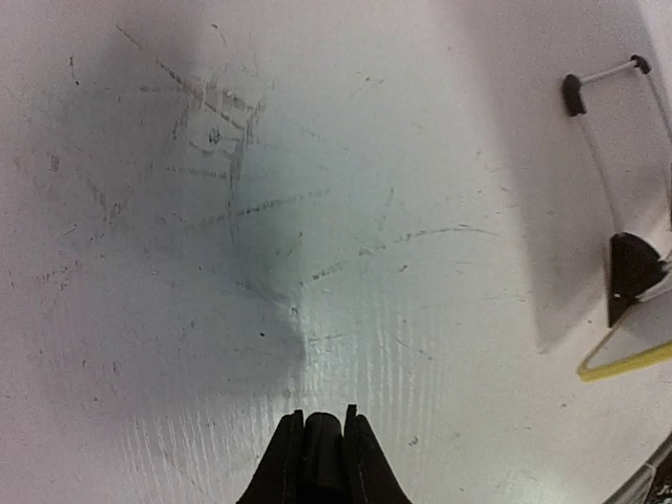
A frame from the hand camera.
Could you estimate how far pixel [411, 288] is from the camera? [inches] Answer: Pixel [411, 288] sits about 5.4 in away.
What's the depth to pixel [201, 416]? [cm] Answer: Estimated at 11.5 cm.
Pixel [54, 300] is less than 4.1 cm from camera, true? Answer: No
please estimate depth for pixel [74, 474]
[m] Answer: 0.099 m or so.
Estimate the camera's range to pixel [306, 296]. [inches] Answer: Maybe 4.9 in.
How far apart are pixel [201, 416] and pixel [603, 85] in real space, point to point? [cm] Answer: It comes to 30.6 cm.
